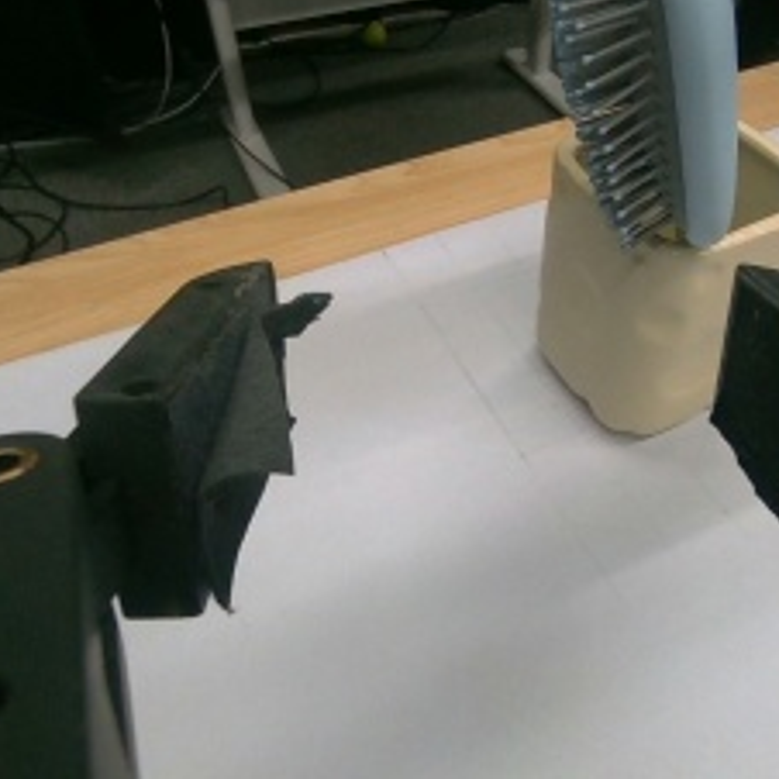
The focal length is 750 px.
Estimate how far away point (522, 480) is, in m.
0.311
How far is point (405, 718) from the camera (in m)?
0.248
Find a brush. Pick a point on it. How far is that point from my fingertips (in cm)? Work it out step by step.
Where the fingertips would meet: pixel (499, 333), depth ≈ 10.8 cm
Brush: pixel (639, 5), depth ≈ 17.2 cm
Ahead = object depth − fingertip depth = 17.2 − 10.8 = 6.4 cm
Right of the fingertips ≈ 3.5 cm
Down from the fingertips ≈ -7.9 cm
Straight-line distance = √(ahead² + right² + down²) = √(6.4² + 3.5² + (-7.9)²) = 10.8 cm
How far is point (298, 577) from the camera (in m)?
0.281
